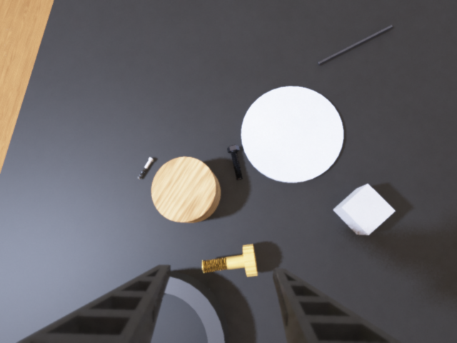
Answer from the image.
Query: how far is the hand from the coaster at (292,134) at the finger tips
A rough figure will do.
Result: 16 centimeters
Query: where's the bolt at (146,167) from the tool tip, lateral vertical and depth
A rough figure will do.
Result: 7 centimeters to the left, then 2 centimeters up, then 14 centimeters forward
Query: Next target the driver bit: what gripper-frame move gets the fingertips there? A rough figure will do.
Result: 12 centimeters to the right, then 13 centimeters up, then 16 centimeters forward
Query: Depth to the bolt at (234,262), please. A rough figure will do.
Result: 22 centimeters
